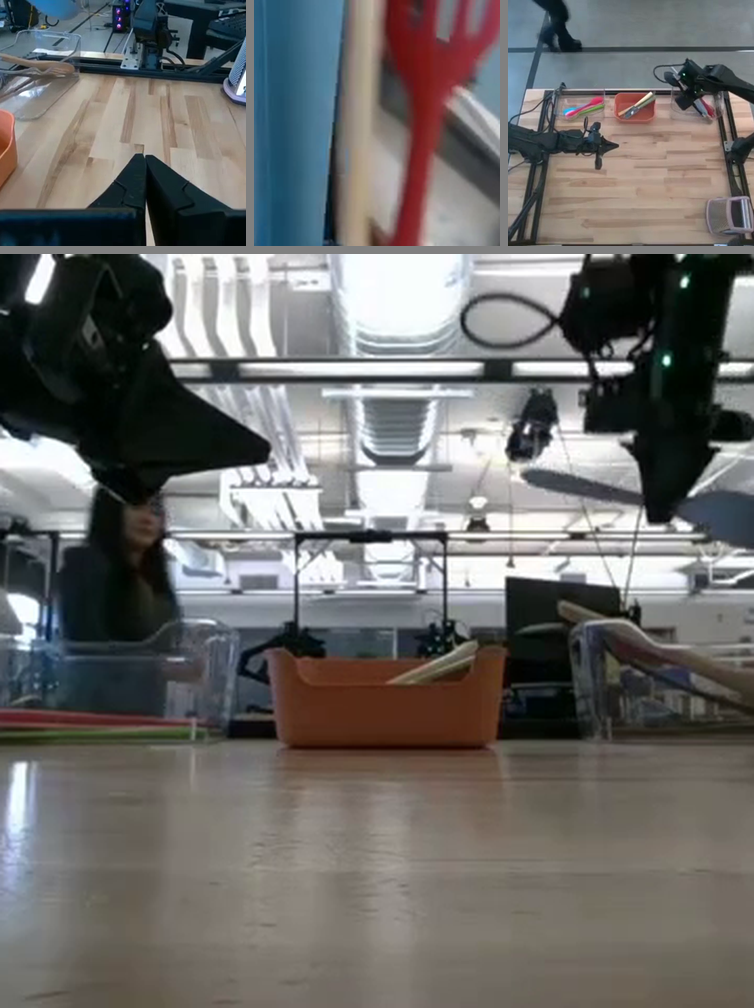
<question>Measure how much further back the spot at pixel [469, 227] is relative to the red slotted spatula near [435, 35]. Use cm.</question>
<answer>Roughly 12.1 cm farther from the camera.</answer>
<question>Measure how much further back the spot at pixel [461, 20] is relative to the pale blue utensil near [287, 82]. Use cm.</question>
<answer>Roughly 16.8 cm farther from the camera.</answer>
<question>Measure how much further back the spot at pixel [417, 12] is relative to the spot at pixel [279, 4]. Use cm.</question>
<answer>Roughly 17.0 cm farther from the camera.</answer>
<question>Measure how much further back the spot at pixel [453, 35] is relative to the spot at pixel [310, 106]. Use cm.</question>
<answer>Roughly 16.7 cm farther from the camera.</answer>
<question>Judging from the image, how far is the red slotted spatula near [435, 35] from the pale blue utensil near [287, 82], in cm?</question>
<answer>Somewhere around 17.6 cm.</answer>
